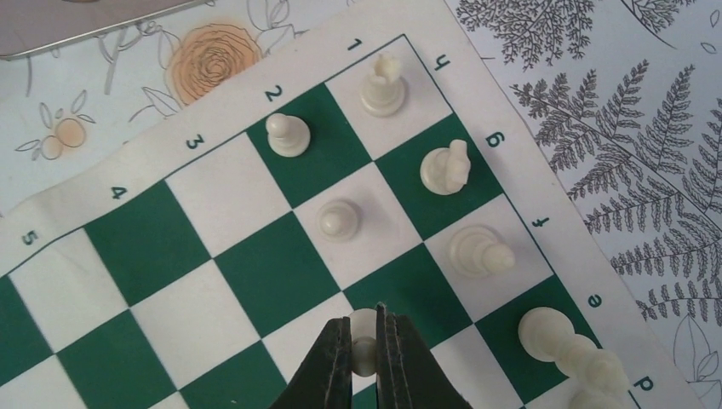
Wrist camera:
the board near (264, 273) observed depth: 14.3 cm
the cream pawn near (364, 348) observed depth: 9.6 cm
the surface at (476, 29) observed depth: 14.6 cm
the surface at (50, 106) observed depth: 14.9 cm
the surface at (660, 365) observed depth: 13.9 cm
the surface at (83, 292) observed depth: 14.3 cm
